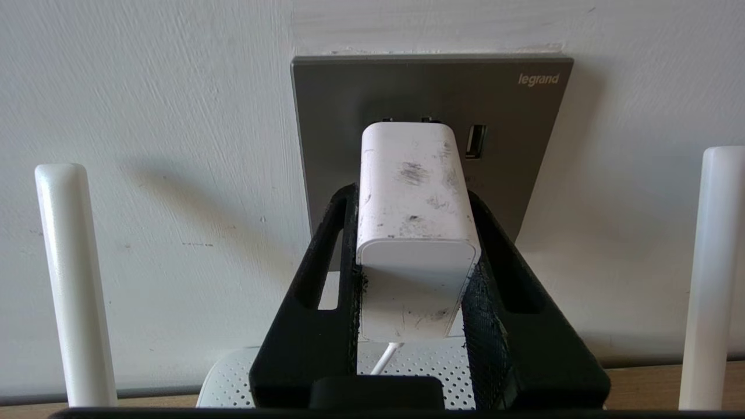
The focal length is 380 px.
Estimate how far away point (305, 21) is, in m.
0.109
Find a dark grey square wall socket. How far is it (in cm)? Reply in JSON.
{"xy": [492, 95], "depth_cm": 11.8}
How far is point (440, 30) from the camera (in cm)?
11.3
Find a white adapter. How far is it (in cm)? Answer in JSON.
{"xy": [417, 236], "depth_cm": 9.0}
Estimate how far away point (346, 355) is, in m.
0.072
